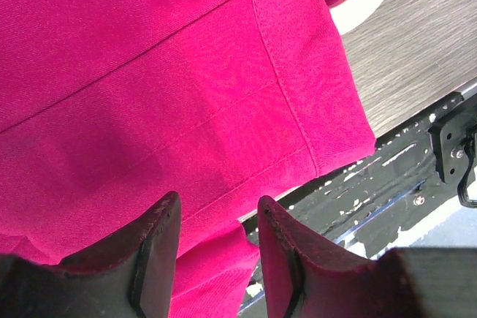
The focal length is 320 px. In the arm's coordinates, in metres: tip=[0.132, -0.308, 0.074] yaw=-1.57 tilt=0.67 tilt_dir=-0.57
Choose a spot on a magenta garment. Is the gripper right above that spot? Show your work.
Magenta garment: at (132, 91)
Where the gripper would land: (201, 165)
Error right in the picture ≈ -0.032 m
Error up in the picture ≈ 0.041 m
Picture right, in the arm's axes = (cos(yaw), sin(yaw)) = (cos(-1.57), sin(-1.57)) = (0.001, -1.000)
Picture up, in the arm's axes = (-sin(yaw), cos(yaw)) = (1.000, 0.001)
Move = error right * picture right + error up * picture up = -0.032 * (0.001, -1.000) + 0.041 * (1.000, 0.001) = (0.041, 0.032) m
New position = tip + move = (0.132, -0.308) + (0.041, 0.032) = (0.173, -0.276) m
Distance to move = sqrt(0.041^2 + 0.032^2) = 0.052 m
Lined up (within 0.02 m)? 0.052 >= 0.02, so no
